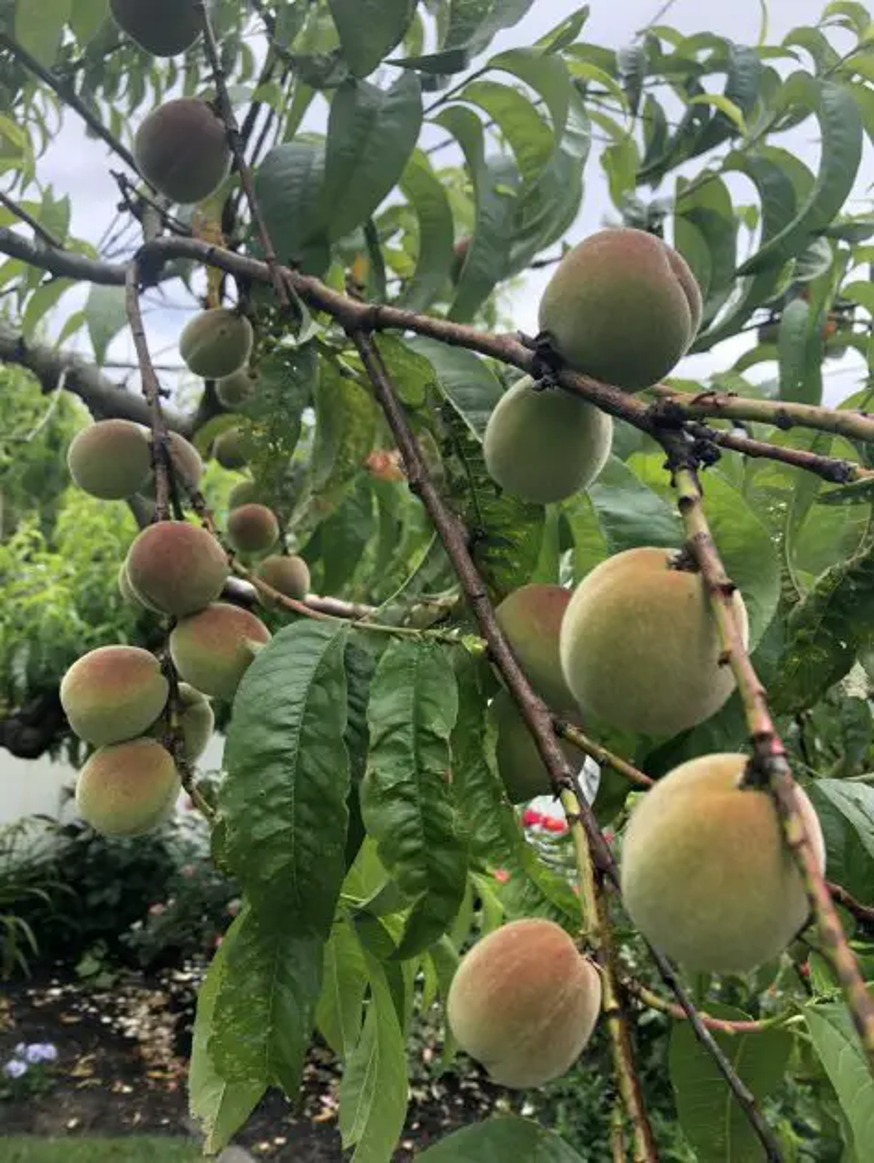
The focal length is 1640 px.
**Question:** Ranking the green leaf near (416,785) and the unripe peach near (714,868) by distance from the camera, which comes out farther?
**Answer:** The green leaf.

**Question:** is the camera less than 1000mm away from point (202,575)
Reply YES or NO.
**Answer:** YES.

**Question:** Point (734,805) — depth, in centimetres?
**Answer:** Roughly 36.0cm.

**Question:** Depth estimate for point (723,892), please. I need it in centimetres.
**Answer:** Roughly 36.2cm.

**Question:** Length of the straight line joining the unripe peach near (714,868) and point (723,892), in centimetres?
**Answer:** Roughly 0.6cm.

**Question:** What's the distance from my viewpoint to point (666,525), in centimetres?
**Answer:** Roughly 53.8cm.

